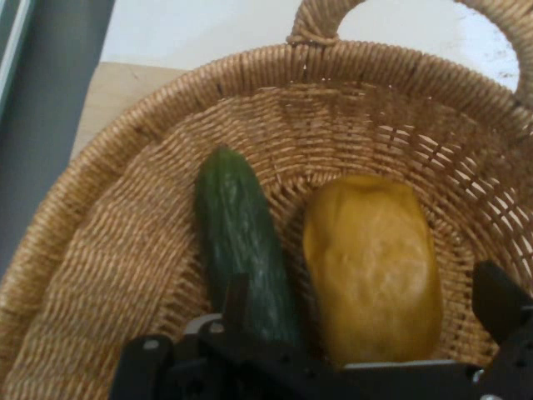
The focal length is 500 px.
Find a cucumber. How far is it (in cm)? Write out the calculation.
Pixel: (240, 237)
Edges: (202, 262), (280, 242)
Apparent size = √((280 − 202)² + (262 − 242)²) = 81 px
Actual size ≈ 3.8 cm
Distance from the camera = focal length × actual size ÷ apparent size = 500 × 3.8 ÷ 81 = 23.5 cm
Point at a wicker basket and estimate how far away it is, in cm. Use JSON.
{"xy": [109, 249], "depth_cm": 25.1}
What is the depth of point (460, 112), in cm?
21.7
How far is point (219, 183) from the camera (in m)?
0.241
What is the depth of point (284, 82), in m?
0.232
